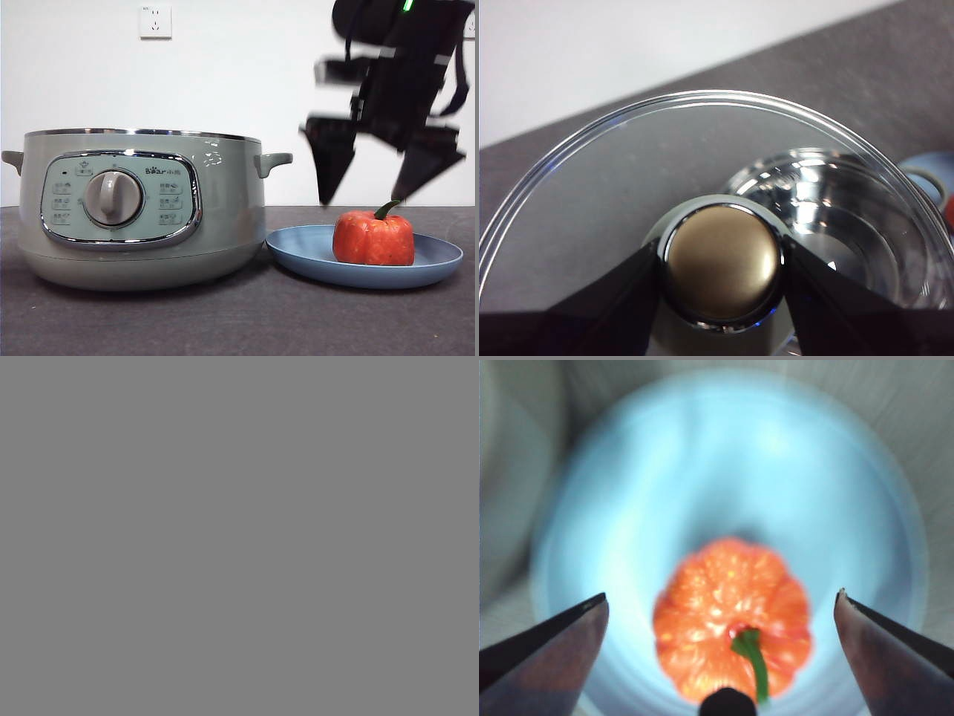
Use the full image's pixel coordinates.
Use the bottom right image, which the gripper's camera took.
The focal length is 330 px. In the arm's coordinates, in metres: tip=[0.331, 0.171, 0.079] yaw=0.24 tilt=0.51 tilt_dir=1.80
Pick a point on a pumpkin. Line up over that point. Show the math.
Pumpkin: pixel (733, 619)
Where the gripper would land: (721, 600)
Offset right in the image: about 0.005 m
Offset up in the image: about -0.008 m
Image right, in the arm's axes = (cos(yaw), sin(yaw)) = (cos(0.24), sin(0.24)) = (0.971, 0.238)
Image up, in the arm's axes = (-sin(yaw), cos(yaw)) = (-0.238, 0.971)
Move = offset right * image right + offset up * image up = 0.005 * (0.971, 0.238) + (-0.008) * (-0.238, 0.971) = (0.007, -0.007) m
Goal = tip + move = (0.331, 0.171) + (0.007, -0.007) = (0.338, 0.164) m
Distance to move = sqrt(0.007^2 + (-0.007)^2) = 0.010 m
Lined up before the move (within 0.02 m)? 0.010 < 0.02, so yes
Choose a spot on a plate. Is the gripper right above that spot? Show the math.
Plate: pixel (724, 472)
Where the gripper would land: (721, 600)
Offset right in the image: about 0.001 m
Offset up in the image: about 0.074 m
Image right, in the arm's axes = (cos(yaw), sin(yaw)) = (cos(0.24), sin(0.24)) = (0.971, 0.238)
Image up, in the arm's axes = (-sin(yaw), cos(yaw)) = (-0.238, 0.971)
Move = offset right * image right + offset up * image up = 0.001 * (0.971, 0.238) + 0.074 * (-0.238, 0.971) = (-0.017, 0.072) m
Goal = tip + move = (0.331, 0.171) + (-0.017, 0.072) = (0.314, 0.243) m
Distance to move = sqrt((-0.017)^2 + 0.072^2) = 0.074 m
Lined up (within 0.02 m)? 0.074 >= 0.02, so no
